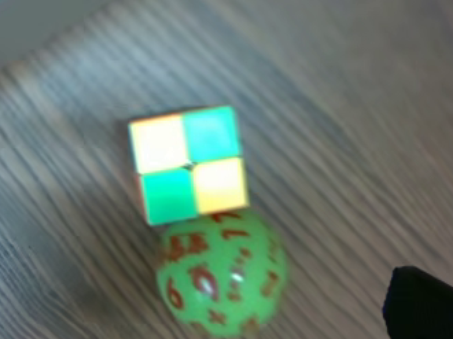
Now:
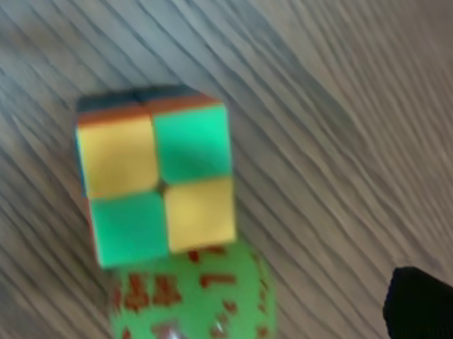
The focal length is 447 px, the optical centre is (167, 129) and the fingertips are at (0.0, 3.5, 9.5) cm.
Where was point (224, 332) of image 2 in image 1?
[242, 272]
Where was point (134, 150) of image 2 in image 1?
[170, 137]
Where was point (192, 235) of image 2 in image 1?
[215, 200]
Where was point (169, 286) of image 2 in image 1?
[199, 239]
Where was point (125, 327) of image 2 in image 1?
[169, 276]
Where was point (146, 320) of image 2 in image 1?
[183, 266]
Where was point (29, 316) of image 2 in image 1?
[94, 293]
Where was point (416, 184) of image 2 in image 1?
[408, 183]
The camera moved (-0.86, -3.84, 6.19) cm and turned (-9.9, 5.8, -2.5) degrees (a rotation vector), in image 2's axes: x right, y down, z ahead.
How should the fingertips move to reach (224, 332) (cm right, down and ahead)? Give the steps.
Match in image 1: (242, 272)
Lens distortion: small
Corrected for the turn = (242, 272) rotated by (9.9, -5.8, 2.5) degrees = (190, 191)
Shift in y = 191 - 332 = -141 px
Pixels from centre = 191 - 129 = 62 px
Depth = (focal length * move down - pixels from centre * move ahead) / shift = (447 * (-3.84) - 62 * 6.19) / (-141) = (-1716.48 - 383.78) / (-141) = -2100.26 / (-141) = 14.9 cm
Right of the camera = (x - centre x) * depth / focal length = (224 - 167) * 14.9 / 447 = 1.9 cm
Down from the camera = (y - centre y) * depth / focal length = (332 - 129) * 14.9 / 447 = 6.8 cm
Offset = (right, down, depth) - fingertips = (1.9, 6.8, 14.9) - (0.0, 3.5, 9.5) = (1.9, 3.3, 5.4) cm
Between the fingers? no
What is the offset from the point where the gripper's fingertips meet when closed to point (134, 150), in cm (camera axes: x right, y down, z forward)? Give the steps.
Match in image 1: (170, 137)
Lens distortion: small
Corrected for the turn = (170, 137) rotated by (9.9, -5.8, 2.5) degrees = (126, 58)
Shift in y = 58 - 150 = -92 px
Pixels from centre = 58 - 129 = -71 px
Depth = (focal length * move down - pixels from centre * move ahead) / shift = (447 * (-3.84) - (-71) * 6.19) / (-92) = (-1716.48 - (-439.49)) / (-92) = -1276.99 / (-92) = 13.9 cm
Right of the camera = (x - centre x) * depth / focal length = (134 - 167) * 13.9 / 447 = -1.0 cm
Down from the camera = (y - centre y) * depth / focal length = (150 - 129) * 13.9 / 447 = 0.7 cm
Offset = (right, down, depth) - fingertips = (-1.0, 0.7, 13.9) - (0.0, 3.5, 9.5) = (-1.0, -2.8, 4.4) cm
Between the fingers? no
